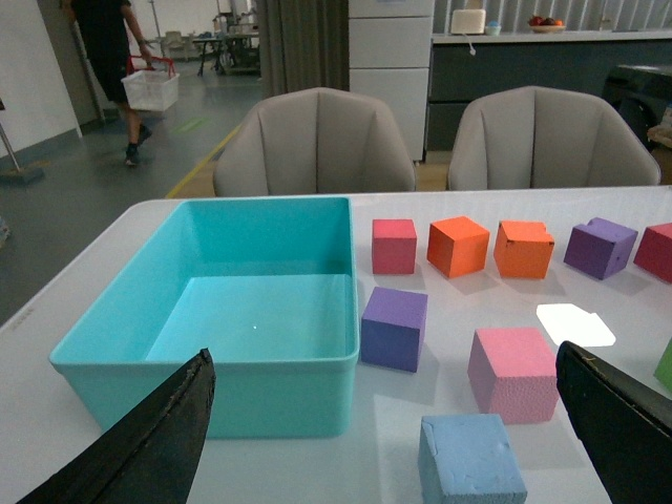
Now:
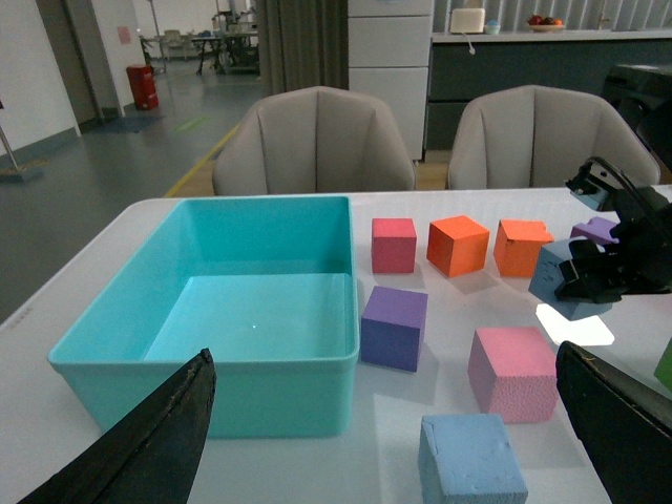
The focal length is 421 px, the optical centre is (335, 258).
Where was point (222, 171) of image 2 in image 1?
[222, 172]
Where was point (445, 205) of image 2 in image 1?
[446, 206]
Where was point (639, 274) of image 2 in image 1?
moved
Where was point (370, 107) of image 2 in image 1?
[370, 108]
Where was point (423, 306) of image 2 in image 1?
[423, 306]
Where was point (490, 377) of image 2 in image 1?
[490, 377]
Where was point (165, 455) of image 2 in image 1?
on the gripper
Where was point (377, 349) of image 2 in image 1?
[377, 349]
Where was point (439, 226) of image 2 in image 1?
[439, 227]
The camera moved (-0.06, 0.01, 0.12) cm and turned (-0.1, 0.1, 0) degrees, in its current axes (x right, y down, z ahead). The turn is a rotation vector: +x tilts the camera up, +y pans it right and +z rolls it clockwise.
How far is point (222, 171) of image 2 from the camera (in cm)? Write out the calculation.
Same point in image 1: (222, 172)
Lens distortion: small
Without the rotation = (222, 172) rotated by (0.1, -0.1, 0) degrees = (221, 171)
Parallax in x = 221 - 222 = -1 px, too small to triangulate
Depth by eye ~ 100.3 cm
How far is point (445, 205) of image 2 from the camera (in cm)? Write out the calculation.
Same point in image 1: (446, 206)
Lens distortion: small
Without the rotation = (446, 206) rotated by (0.1, -0.1, 0) degrees = (445, 205)
Parallax in x = 445 - 445 = 0 px, too small to triangulate
Depth by eye ~ 81.3 cm
